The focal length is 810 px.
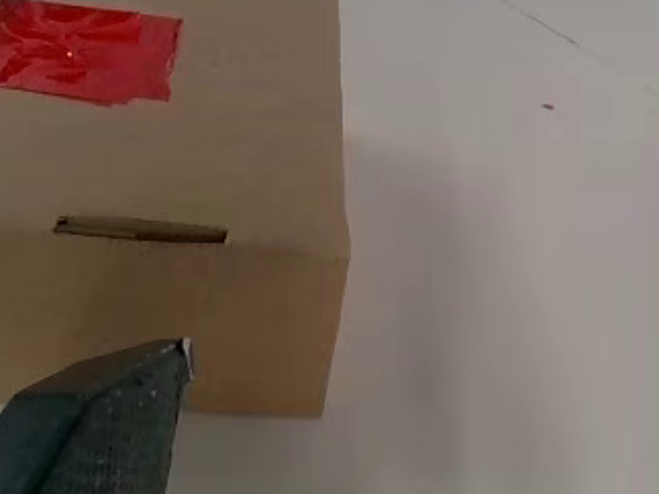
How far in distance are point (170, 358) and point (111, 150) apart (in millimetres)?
84

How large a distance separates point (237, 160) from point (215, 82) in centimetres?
3.1

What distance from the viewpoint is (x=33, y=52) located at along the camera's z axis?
19.3cm

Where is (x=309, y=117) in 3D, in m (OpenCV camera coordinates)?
(-0.004, -0.030, 0.190)

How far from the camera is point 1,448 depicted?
0.07m

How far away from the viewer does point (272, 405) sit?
0.21 meters

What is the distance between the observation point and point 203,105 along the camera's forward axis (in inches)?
7.37

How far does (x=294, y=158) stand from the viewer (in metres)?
0.18

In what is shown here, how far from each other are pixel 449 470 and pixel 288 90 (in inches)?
4.21

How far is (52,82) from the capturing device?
0.607 ft

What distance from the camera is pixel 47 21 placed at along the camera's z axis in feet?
0.67

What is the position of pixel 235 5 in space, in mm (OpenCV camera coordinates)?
(-25, -65, 225)

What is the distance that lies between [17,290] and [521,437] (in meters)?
0.14

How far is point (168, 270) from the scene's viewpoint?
0.16 meters

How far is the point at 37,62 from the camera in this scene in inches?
7.51

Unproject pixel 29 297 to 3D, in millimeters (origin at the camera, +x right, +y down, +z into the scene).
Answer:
(-58, 10, 165)
